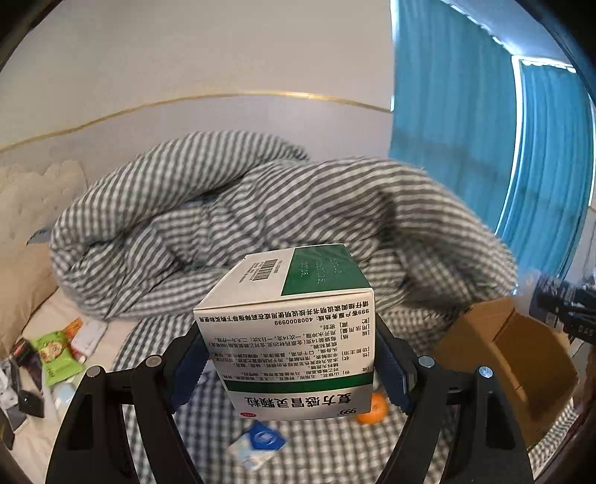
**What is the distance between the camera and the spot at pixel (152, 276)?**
0.45 m

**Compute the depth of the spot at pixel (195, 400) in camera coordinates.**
0.31 m

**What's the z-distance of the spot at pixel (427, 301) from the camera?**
0.51 m

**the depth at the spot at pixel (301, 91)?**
1.00 m

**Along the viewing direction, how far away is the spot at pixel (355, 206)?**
0.40 m

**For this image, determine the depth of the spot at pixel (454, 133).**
1.19 m

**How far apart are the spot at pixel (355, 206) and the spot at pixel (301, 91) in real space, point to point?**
0.99 m

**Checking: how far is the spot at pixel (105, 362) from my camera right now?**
0.33 m

